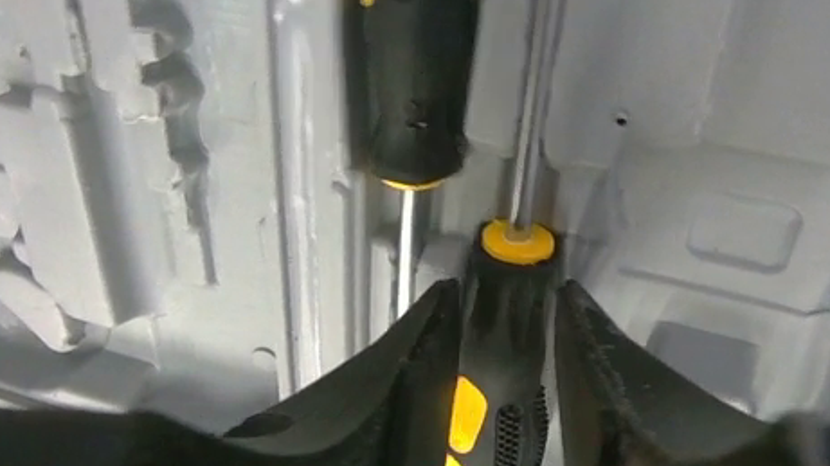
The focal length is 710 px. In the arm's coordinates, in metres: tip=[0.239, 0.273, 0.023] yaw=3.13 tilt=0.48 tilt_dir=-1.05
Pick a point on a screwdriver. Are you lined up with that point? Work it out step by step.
Screwdriver: at (499, 418)
Spot straight below the gripper: (505, 297)
Error right in the image ≈ 0.001 m
Error up in the image ≈ -0.024 m
Image right, in the arm's axes = (cos(yaw), sin(yaw)) = (cos(3.13), sin(3.13)) = (-1.000, 0.012)
Image up, in the arm's axes = (-sin(yaw), cos(yaw)) = (-0.012, -1.000)
Move = error right * image right + error up * image up = 0.001 * (-1.000, 0.012) + (-0.024) * (-0.012, -1.000) = (-0.001, 0.024) m
Target = tip + move = (0.239, 0.273) + (-0.001, 0.024) = (0.238, 0.297) m
Length of the move = sqrt((-0.001)^2 + 0.024^2) = 0.024 m
Lined up (within 0.02 m)? 0.024 >= 0.02, so no
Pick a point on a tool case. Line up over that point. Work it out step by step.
Tool case: at (816, 71)
Spot straight below the gripper: (505, 297)
Error right in the image ≈ 0.054 m
Error up in the image ≈ 0.051 m
Image right, in the arm's axes = (cos(yaw), sin(yaw)) = (cos(3.13), sin(3.13)) = (-1.000, 0.012)
Image up, in the arm's axes = (-sin(yaw), cos(yaw)) = (-0.012, -1.000)
Move = error right * image right + error up * image up = 0.054 * (-1.000, 0.012) + 0.051 * (-0.012, -1.000) = (-0.055, -0.050) m
Target = tip + move = (0.239, 0.273) + (-0.055, -0.050) = (0.184, 0.223) m
Length of the move = sqrt((-0.055)^2 + (-0.050)^2) = 0.074 m
Lined up to begin with (within 0.02 m)? 0.074 >= 0.02, so no
